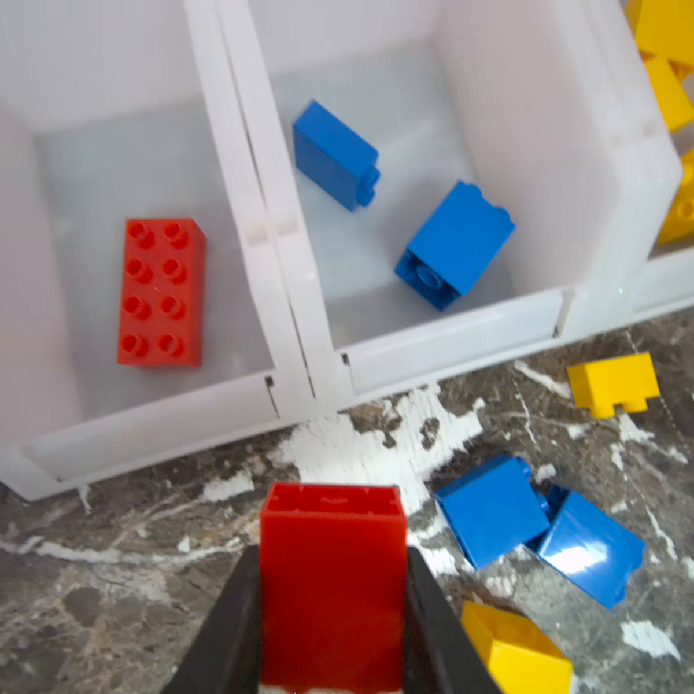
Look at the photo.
- Leave the leftmost of the two items and take the other. Which one gets taken, the red lego located at (164,244) or the blue brick located at (333,155)?
(A) the red lego
(B) the blue brick
- (B) the blue brick
- What sign is the red lego located at (164,244)'s horizontal offset from centre if leftward counts as positive, positive or negative?
(A) negative
(B) positive
- (B) positive
